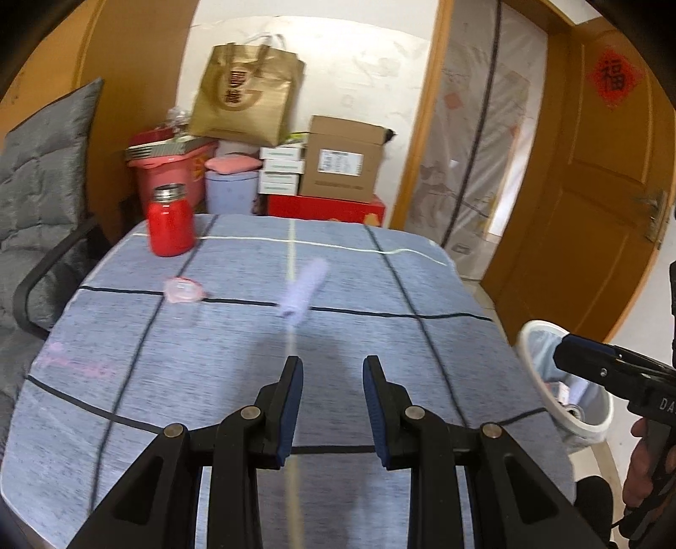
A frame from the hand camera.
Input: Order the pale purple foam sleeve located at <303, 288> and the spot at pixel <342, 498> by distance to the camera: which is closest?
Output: The spot at pixel <342, 498>, I think.
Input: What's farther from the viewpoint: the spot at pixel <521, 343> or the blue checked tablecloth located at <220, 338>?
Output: The spot at pixel <521, 343> is the more distant one.
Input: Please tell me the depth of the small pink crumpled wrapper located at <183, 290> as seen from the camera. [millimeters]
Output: Close to 237 mm.
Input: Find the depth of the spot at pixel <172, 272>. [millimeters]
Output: Roughly 307 mm from the viewpoint.
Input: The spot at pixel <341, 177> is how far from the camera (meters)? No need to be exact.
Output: Depth: 0.77 m.
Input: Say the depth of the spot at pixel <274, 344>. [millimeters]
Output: Its depth is about 246 mm.
